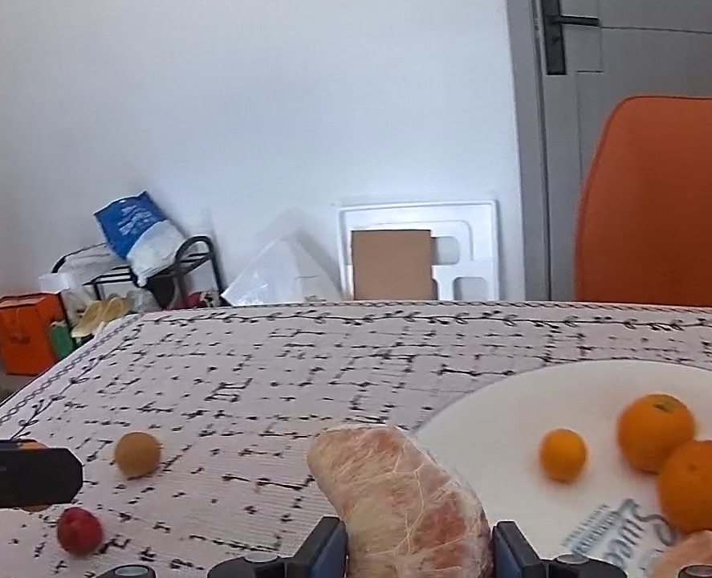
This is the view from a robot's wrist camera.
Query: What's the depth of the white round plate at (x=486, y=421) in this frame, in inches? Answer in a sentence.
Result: From where the picture was taken, the white round plate at (x=486, y=421) is about 10.8 in away.
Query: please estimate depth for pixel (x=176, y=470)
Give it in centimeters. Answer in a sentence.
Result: Looking through the camera, pixel (x=176, y=470) is about 31.7 cm away.
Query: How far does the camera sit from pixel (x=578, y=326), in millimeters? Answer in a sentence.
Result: Seen from the camera, pixel (x=578, y=326) lies at a depth of 411 mm.
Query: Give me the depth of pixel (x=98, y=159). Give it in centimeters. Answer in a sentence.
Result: Pixel (x=98, y=159) lies at roughly 205.4 cm from the camera.
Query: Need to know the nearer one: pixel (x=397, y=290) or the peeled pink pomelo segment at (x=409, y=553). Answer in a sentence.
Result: In the depth comparison of pixel (x=397, y=290) and the peeled pink pomelo segment at (x=409, y=553), the closer one is the peeled pink pomelo segment at (x=409, y=553).
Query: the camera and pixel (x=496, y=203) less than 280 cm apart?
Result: Yes.
